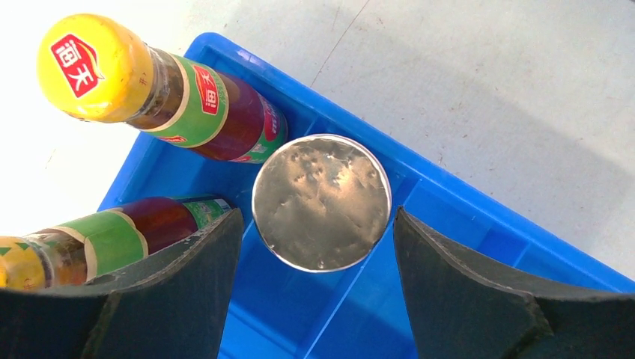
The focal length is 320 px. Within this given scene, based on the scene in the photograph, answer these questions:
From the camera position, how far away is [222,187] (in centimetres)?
29.3

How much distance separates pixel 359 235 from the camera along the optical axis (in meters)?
0.128

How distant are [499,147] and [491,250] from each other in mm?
86

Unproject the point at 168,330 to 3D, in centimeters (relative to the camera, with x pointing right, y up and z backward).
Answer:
(-3.6, -3.6, -7.6)

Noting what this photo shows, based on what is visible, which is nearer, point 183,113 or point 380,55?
point 183,113

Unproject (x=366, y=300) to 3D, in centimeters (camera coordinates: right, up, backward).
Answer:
(4.0, -10.6, -28.1)

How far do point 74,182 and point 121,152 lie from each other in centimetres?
5.8

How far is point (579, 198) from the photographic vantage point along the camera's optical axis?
26.4cm

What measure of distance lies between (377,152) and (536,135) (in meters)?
0.160

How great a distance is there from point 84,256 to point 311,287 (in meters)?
0.190

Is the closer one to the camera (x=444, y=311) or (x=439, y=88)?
(x=444, y=311)

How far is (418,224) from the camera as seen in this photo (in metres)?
0.117

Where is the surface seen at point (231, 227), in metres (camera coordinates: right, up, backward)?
(-0.035, -0.019, -0.127)

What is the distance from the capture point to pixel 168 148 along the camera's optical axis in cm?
23.1

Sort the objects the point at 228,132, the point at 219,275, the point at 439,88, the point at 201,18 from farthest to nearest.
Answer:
1. the point at 201,18
2. the point at 439,88
3. the point at 228,132
4. the point at 219,275

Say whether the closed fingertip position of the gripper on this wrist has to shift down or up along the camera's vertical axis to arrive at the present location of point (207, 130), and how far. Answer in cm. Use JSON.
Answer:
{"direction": "up", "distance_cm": 4.0}

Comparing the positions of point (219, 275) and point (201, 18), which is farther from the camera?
point (201, 18)

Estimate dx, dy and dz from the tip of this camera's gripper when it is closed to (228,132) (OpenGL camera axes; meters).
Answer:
(-0.045, 0.041, -0.016)

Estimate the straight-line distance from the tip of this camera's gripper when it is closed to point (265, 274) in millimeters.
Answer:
162

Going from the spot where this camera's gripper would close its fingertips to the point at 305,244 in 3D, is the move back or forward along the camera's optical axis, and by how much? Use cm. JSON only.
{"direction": "back", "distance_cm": 1.9}

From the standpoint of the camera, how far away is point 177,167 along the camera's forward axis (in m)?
0.259

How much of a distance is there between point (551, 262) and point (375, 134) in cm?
17.2

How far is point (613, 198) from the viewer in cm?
26.1

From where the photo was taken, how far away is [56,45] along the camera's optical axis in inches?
3.84

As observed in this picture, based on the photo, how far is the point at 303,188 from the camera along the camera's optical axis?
0.131 metres

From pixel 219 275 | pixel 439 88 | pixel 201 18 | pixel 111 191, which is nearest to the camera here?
pixel 219 275

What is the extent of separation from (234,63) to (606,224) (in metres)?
0.315
